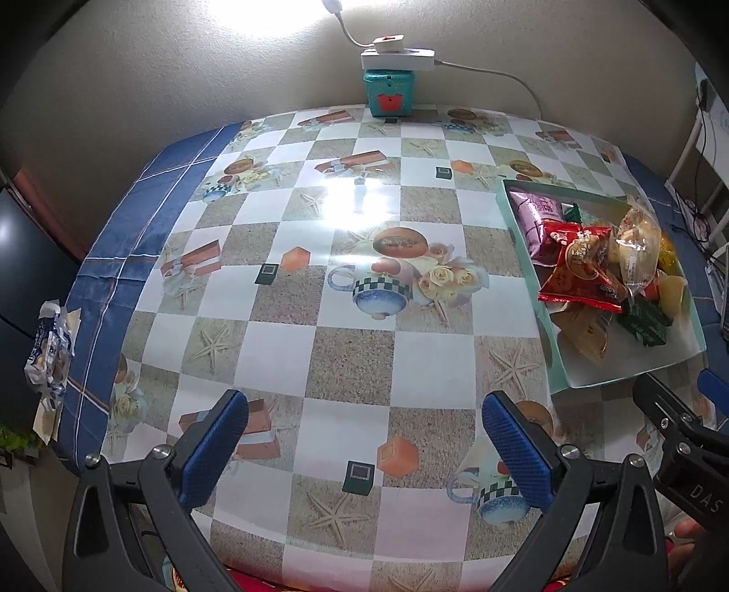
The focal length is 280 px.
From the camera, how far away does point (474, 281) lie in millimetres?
242

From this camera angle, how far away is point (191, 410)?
21.0cm

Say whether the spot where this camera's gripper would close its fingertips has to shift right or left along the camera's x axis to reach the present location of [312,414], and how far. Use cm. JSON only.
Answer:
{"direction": "left", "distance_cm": 3.9}

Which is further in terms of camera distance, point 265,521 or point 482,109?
point 482,109

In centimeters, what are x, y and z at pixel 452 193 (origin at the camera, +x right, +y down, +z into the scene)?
(10.4, -14.0, 29.6)

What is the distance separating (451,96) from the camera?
39.2 centimetres

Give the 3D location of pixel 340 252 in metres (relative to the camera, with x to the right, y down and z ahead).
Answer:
(-0.022, -0.059, 0.270)

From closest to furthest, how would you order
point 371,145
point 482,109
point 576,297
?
point 576,297 → point 371,145 → point 482,109

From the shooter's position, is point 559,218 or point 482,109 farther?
point 482,109

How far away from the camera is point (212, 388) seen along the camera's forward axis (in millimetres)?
218

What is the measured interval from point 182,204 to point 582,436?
572 millimetres

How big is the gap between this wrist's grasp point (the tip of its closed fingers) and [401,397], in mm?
85

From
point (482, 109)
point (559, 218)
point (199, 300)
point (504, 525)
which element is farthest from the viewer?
point (482, 109)

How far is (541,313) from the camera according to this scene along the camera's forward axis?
0.203 m

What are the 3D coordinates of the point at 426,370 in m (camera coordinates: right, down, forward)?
(0.049, 0.045, 0.212)

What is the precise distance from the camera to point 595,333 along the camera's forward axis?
6.72 inches

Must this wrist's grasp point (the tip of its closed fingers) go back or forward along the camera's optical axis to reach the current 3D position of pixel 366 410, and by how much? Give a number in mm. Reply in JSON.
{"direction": "forward", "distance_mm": 72}

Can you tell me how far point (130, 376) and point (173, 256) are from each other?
161 millimetres

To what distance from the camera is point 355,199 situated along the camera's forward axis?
0.302 metres

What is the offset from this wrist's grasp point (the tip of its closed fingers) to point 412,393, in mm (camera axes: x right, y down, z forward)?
(38, 26, 75)

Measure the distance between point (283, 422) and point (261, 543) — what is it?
0.356 ft

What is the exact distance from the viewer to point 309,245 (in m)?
0.278

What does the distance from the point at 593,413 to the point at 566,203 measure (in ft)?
0.829

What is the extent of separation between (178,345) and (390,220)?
257mm

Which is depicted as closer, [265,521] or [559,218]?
[265,521]

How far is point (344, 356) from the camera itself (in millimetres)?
224

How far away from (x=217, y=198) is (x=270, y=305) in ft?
0.718
